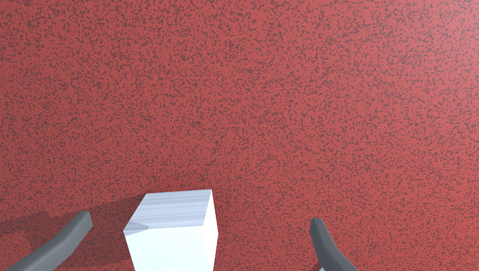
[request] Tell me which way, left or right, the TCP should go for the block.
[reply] left
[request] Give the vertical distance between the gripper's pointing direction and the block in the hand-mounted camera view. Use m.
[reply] down: 0.041
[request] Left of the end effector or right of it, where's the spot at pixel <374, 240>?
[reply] right
